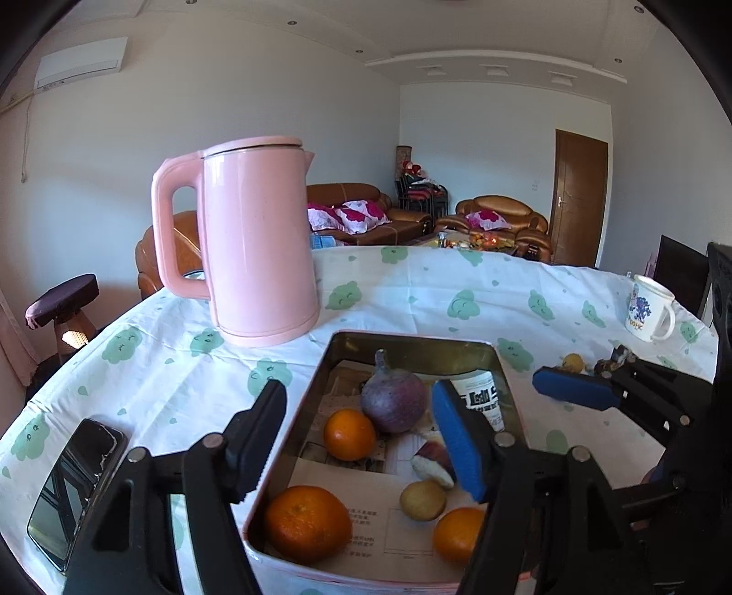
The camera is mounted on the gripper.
Input: What is the true 3D distance from the small yellow fruit at pixel (572, 364) to the tall pink kettle at pixel (256, 243)?
A. 22.6 centimeters
B. 13.8 centimeters
C. 60.3 centimeters
D. 36.9 centimeters
Output: D.
Input: So is the pink rectangular tin at pixel (414, 341) further from the camera than 10 centimeters, would you say?
A. Yes
B. No
Output: A.
Input: Distance of the pink rectangular tin at pixel (414, 341) relative to the purple round fruit at pixel (394, 401)?
A. 7.8 centimeters
B. 2.1 centimeters
C. 1.1 centimeters
D. 4.0 centimeters
Output: A.
Input: Could you tell me how far apart the small brown fruit at pixel (423, 499) and the spot at (552, 186) really are?
A. 215.1 centimeters
B. 1927.4 centimeters
C. 928.0 centimeters
D. 446.8 centimeters
Output: D.
Input: How far off is the spot at (553, 185) from the spot at (469, 140)?
A. 61.7 centimeters
B. 94.5 centimeters
C. 144.7 centimeters
Output: C.
Input: Taking the small brown fruit at pixel (423, 499) as the closer one, how much farther is the small yellow fruit at pixel (572, 364)?
A. 5.5 centimeters
B. 1.3 centimeters
C. 11.1 centimeters
D. 2.7 centimeters
Output: C.
Input: distance from camera to the tall pink kettle at pixel (256, 243)?
A. 38.1 centimeters
B. 26.9 centimeters
Output: B.
